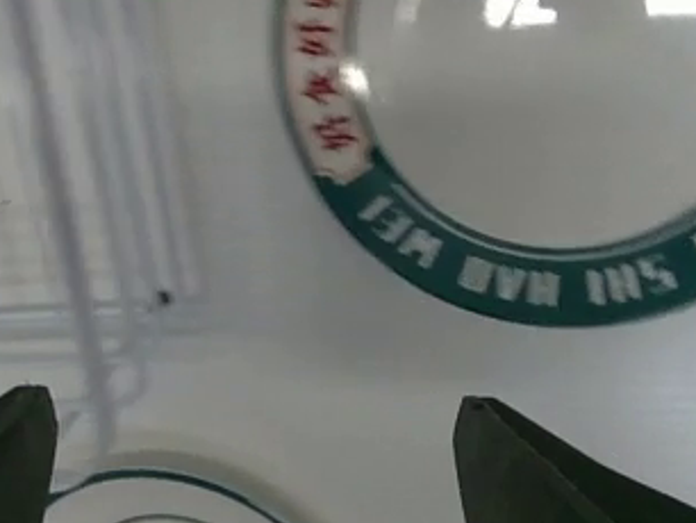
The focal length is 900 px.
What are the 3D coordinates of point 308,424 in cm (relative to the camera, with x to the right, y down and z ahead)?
(-1.6, 6.3, 34.5)

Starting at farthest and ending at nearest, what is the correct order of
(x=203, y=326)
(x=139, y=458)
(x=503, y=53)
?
(x=139, y=458), (x=203, y=326), (x=503, y=53)

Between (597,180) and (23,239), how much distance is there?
220 millimetres

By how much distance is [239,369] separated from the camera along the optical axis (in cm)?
34.5

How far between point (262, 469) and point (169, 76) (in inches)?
6.17

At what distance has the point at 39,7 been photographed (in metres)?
0.326

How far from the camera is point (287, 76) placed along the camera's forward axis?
1.019 feet

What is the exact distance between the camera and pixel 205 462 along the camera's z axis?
0.360 meters

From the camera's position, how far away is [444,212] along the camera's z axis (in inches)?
12.23

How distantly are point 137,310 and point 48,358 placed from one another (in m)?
0.050

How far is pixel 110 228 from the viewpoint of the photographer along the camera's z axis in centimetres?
34.4

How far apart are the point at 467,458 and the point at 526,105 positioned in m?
0.176

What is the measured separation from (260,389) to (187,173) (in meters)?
0.088

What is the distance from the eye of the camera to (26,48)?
0.332 m

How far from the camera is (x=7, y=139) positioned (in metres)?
0.344

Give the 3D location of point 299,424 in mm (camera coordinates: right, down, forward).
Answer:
(-19, 63, 346)

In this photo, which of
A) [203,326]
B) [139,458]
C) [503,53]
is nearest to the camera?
[503,53]

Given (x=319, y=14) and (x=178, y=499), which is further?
(x=178, y=499)

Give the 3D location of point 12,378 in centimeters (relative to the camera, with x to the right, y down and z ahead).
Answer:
(-14.5, 5.0, 37.3)

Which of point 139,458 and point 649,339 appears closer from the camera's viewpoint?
point 649,339

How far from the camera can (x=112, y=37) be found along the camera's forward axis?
323 mm

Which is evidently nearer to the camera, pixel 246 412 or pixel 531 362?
pixel 531 362

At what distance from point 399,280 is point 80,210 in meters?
0.128
